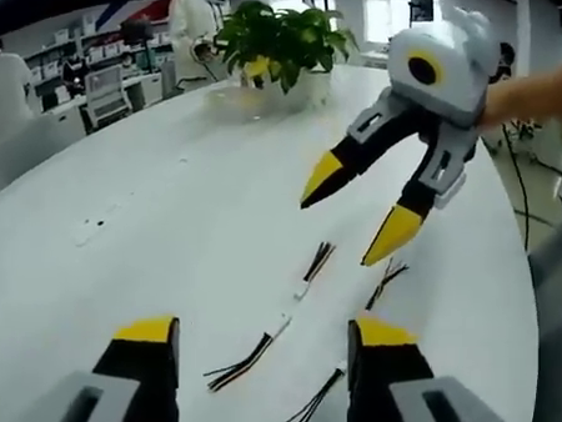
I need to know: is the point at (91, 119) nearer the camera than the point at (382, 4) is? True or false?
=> True.
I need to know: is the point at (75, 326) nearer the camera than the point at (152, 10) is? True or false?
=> True.
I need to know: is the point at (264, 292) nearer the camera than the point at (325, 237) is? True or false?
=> True.
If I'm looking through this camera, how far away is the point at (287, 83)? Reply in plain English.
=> About 0.585 m.
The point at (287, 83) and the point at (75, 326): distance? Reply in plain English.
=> Around 0.630 m.
